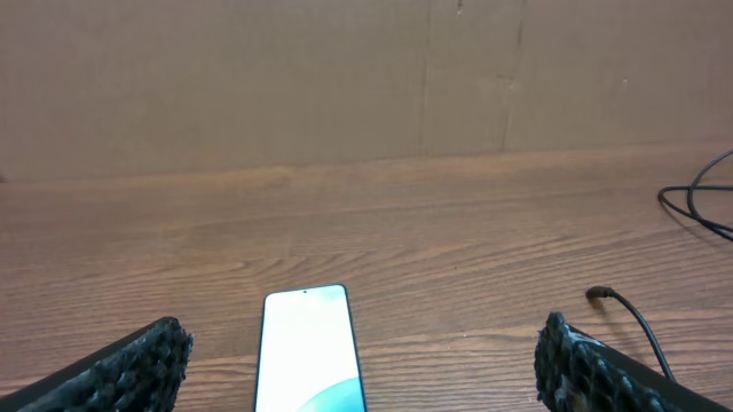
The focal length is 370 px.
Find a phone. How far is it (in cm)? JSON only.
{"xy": [309, 372], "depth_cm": 27.3}
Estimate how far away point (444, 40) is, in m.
0.558
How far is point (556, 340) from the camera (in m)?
0.090
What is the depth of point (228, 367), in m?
0.289
